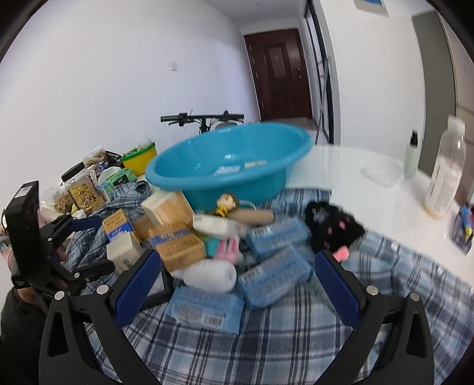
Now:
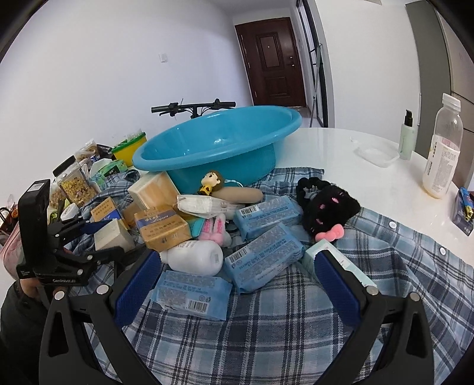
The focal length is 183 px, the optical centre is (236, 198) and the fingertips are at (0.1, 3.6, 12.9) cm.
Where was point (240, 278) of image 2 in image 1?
[253, 296]
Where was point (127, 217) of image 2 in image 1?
[139, 230]
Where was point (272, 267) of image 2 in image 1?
[283, 286]
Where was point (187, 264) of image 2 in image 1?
[203, 282]
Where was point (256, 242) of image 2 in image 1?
[268, 263]
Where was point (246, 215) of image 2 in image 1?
[258, 236]
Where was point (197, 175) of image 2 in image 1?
[211, 194]
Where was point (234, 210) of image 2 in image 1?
[246, 230]
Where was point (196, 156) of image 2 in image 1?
[212, 178]
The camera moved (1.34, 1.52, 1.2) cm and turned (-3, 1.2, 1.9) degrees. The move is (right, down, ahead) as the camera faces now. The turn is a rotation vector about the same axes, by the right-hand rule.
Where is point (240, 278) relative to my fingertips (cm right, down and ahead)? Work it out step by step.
Match in image 1: (253, 296)
Lens distortion: too large to triangulate
Depth ≈ 16.1 cm
Right of the camera ≈ 0.4 cm
Down from the camera ≈ 7.6 cm
Offset = (right, down, depth) - fingertips = (0.4, 7.6, 16.1) - (0.1, 3.6, 12.9) = (0.3, 4.0, 3.2) cm
Between the fingers? no
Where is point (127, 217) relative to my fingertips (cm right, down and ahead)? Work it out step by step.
Match in image 1: (139, 230)
Lens distortion: too large to triangulate
Depth ≈ 29.1 cm
Right of the camera ≈ -20.0 cm
Down from the camera ≈ 3.5 cm
Offset = (right, down, depth) - fingertips = (-20.0, 3.5, 29.1) - (0.1, 3.6, 12.9) = (-20.1, -0.1, 16.2) cm
Between the fingers? no
